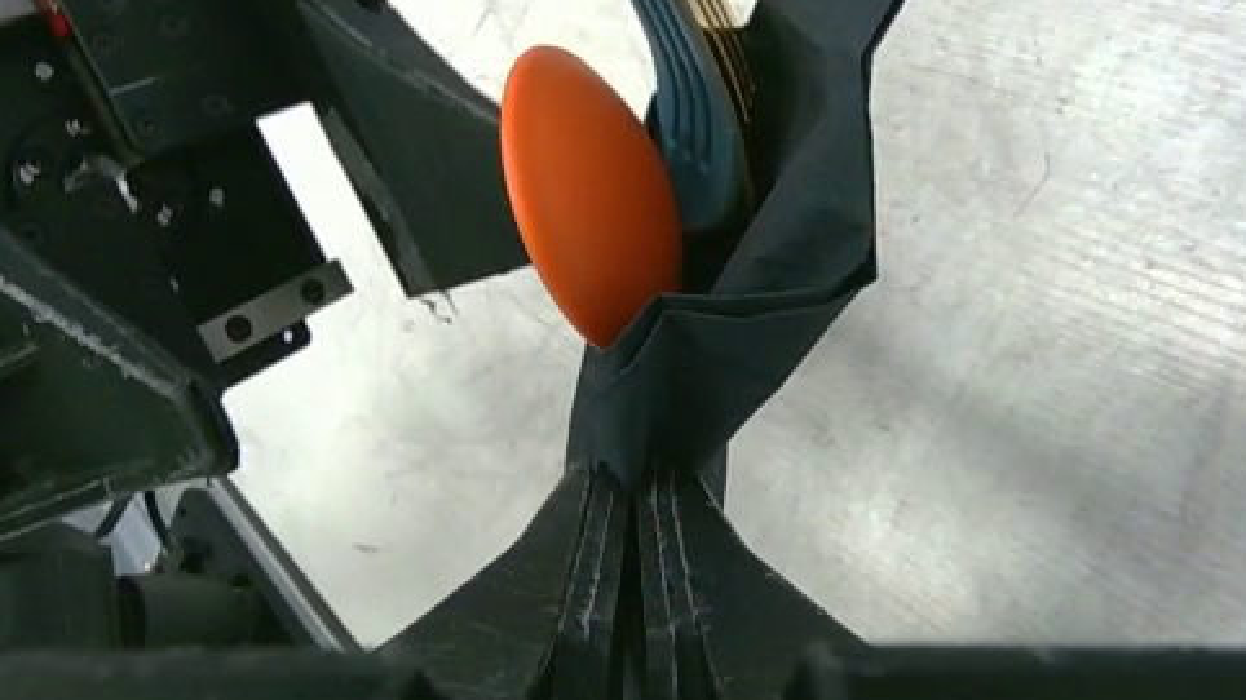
> How far back from the lens is the orange spoon? Reply in plain English.
The distance between the lens and the orange spoon is 4.9 inches.
> I'd like the real length of the orange spoon, please. Reply in plain English.
Lengthwise, the orange spoon comes in at around 1.4 inches.
